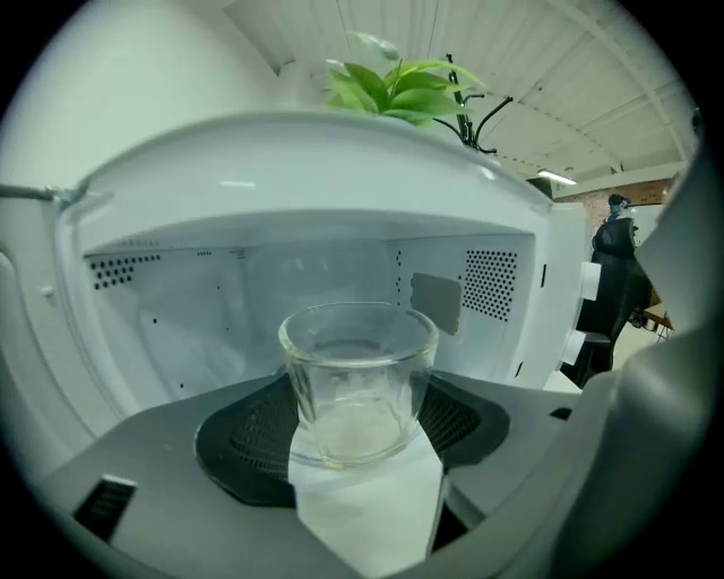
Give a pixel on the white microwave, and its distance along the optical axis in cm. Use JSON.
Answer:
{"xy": [284, 181], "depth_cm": 4.9}

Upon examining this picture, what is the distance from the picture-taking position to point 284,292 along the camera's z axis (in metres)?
0.300

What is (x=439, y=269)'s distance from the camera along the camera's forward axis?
0.715 ft

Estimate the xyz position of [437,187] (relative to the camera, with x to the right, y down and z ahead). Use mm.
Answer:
(33, -44, 64)

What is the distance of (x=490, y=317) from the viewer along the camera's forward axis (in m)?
0.149

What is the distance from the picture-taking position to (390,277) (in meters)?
0.353

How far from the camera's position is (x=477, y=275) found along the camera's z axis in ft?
0.531

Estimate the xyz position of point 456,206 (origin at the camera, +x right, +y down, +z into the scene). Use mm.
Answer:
(45, -38, 69)

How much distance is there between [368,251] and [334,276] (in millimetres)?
84

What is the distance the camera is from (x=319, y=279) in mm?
318

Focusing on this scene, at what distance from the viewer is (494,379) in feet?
0.469

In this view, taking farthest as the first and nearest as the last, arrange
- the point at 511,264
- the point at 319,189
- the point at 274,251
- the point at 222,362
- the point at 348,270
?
1. the point at 348,270
2. the point at 274,251
3. the point at 222,362
4. the point at 511,264
5. the point at 319,189

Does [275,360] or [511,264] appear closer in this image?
[511,264]

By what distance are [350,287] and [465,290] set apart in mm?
213

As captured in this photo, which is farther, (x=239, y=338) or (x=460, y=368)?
(x=239, y=338)

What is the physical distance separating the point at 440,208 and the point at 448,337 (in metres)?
0.191

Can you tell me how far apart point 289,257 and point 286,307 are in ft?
0.303

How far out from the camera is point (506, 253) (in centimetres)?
12.7

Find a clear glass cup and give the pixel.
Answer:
(358, 378)
